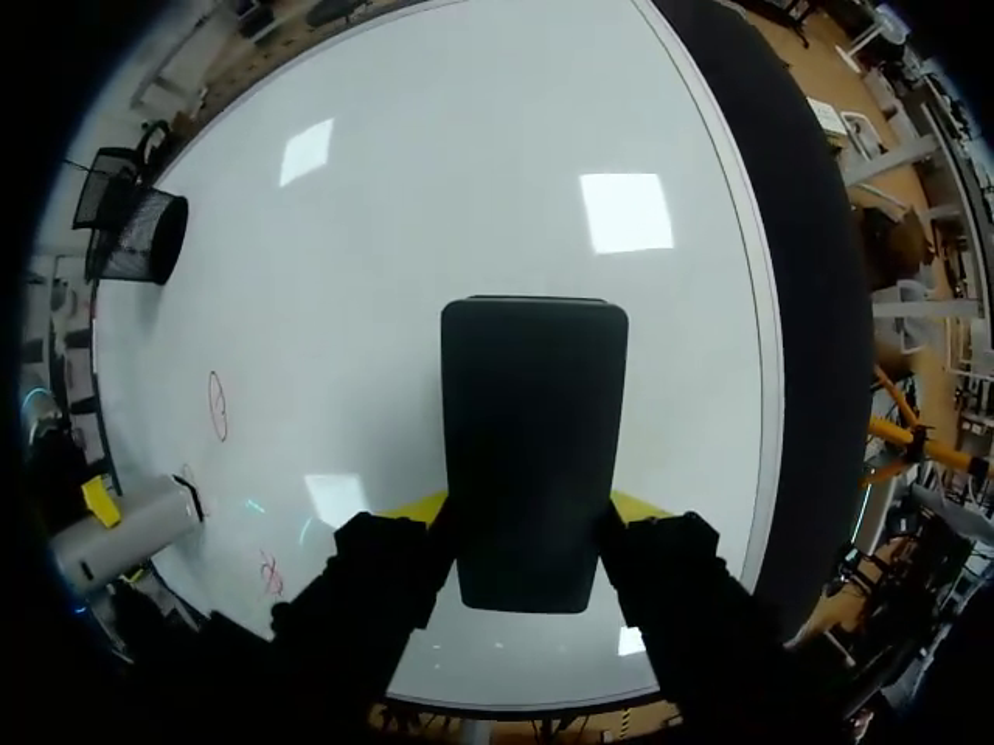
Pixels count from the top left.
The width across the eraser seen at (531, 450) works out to 51 mm.
